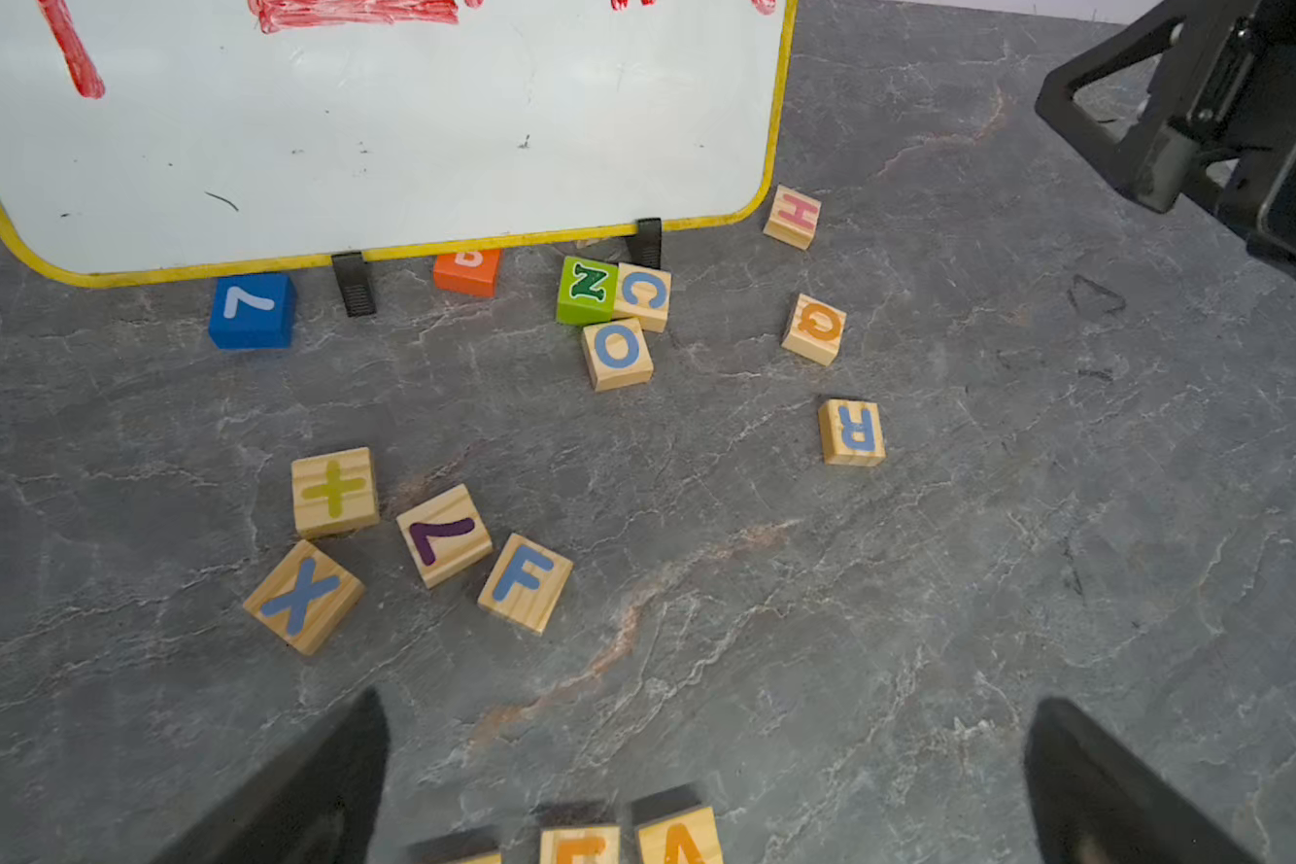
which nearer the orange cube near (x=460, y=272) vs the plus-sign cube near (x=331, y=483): plus-sign cube
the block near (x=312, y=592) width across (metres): 0.032
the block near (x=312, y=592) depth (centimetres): 25.6
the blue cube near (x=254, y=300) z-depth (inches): 12.0
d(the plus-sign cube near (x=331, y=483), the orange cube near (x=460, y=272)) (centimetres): 11.5
